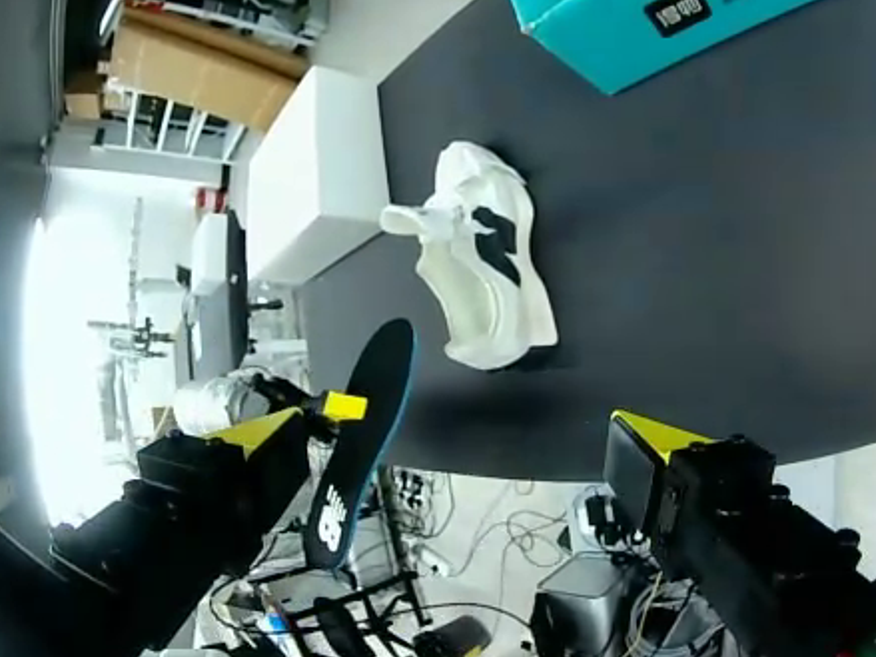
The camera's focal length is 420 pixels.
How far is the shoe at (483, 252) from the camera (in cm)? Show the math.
Actual size ≈ 13.4 cm
Endpoints: (426, 282), (529, 230)
Apparent size = √((529 - 426)² + (282 - 230)²) = 115 px
Depth = focal length × actual size / apparent size = 420 × 13.4 / 115 = 48.9 cm
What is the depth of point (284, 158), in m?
0.732
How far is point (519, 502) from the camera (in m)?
1.366
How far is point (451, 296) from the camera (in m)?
0.465
